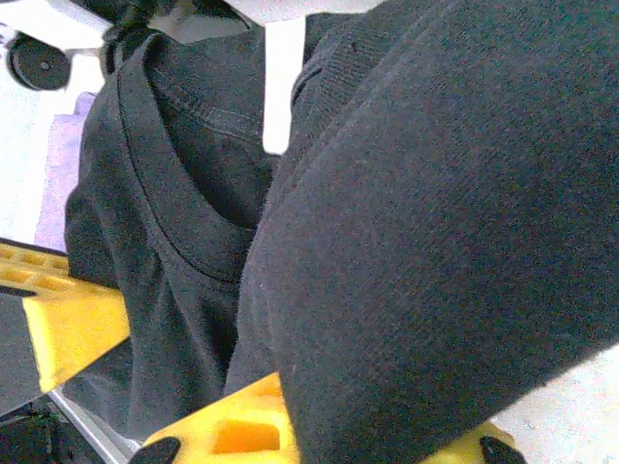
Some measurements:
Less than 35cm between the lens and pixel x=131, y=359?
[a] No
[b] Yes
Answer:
b
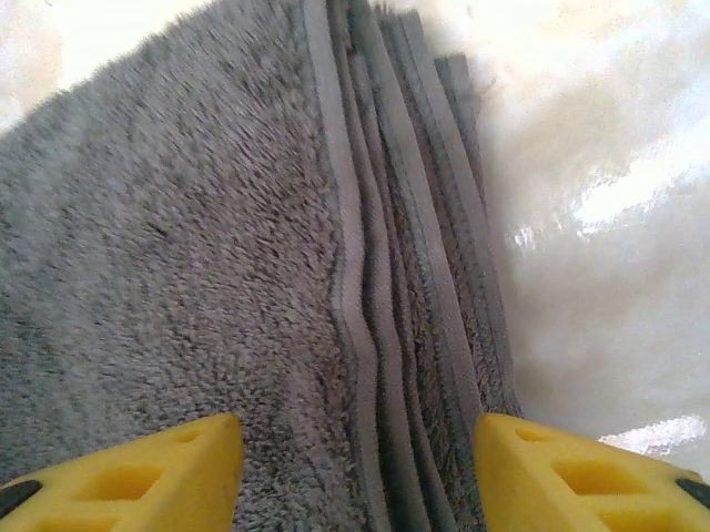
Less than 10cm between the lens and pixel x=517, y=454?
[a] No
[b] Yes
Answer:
b
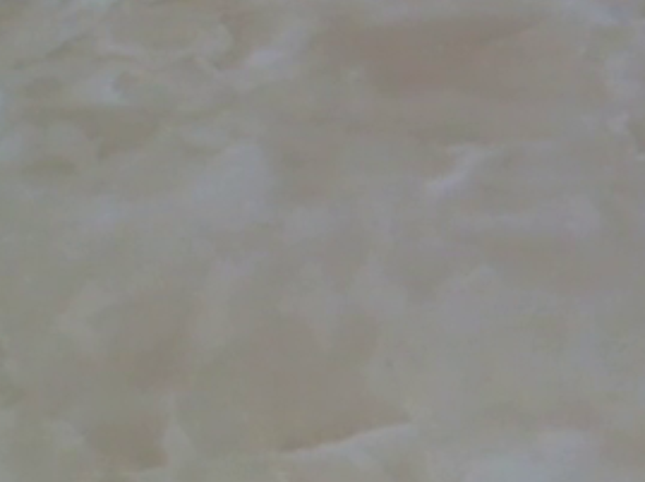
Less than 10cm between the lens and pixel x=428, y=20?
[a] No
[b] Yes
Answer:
a
